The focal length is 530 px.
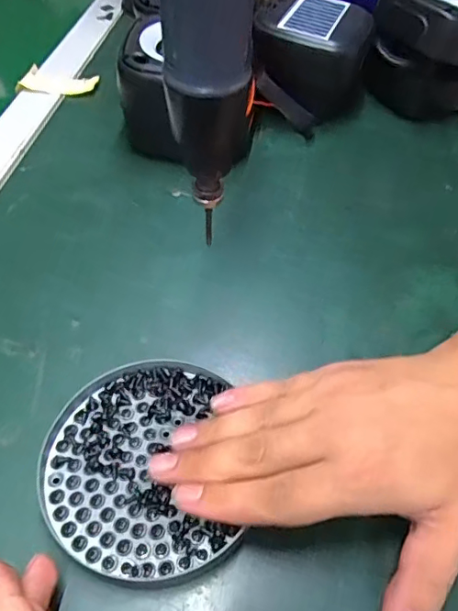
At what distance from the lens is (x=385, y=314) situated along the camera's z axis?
0.363 meters

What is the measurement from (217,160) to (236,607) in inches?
8.13

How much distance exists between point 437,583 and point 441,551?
1.3 cm

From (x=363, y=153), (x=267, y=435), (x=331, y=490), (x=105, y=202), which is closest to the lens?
(x=331, y=490)

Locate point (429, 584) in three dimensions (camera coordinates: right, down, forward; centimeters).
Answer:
(8.3, 11.6, 21.6)

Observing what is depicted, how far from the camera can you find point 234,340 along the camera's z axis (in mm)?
346

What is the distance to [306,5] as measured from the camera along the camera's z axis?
1.569ft

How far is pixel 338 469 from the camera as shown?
23.7 centimetres

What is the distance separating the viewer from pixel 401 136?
1.663ft

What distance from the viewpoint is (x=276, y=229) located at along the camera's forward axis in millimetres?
414

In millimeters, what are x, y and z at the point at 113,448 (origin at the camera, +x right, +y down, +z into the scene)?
(-61, 76, 285)

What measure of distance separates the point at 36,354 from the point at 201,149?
18.4 centimetres

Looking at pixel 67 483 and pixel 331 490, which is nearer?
pixel 331 490

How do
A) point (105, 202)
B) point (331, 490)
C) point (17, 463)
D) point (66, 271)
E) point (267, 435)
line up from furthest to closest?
point (105, 202), point (66, 271), point (17, 463), point (267, 435), point (331, 490)

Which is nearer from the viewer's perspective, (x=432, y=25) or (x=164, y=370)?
(x=164, y=370)

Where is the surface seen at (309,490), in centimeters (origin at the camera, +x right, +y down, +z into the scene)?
(3.7, 8.3, 23.7)

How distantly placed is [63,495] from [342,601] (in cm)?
14.6

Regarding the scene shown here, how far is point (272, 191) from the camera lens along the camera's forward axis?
44.5 cm

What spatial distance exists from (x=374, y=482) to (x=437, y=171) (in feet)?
1.117

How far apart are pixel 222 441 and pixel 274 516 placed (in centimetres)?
4.5

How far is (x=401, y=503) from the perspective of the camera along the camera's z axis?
0.764 ft

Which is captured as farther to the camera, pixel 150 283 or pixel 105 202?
pixel 105 202

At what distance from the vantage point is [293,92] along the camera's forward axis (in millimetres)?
471
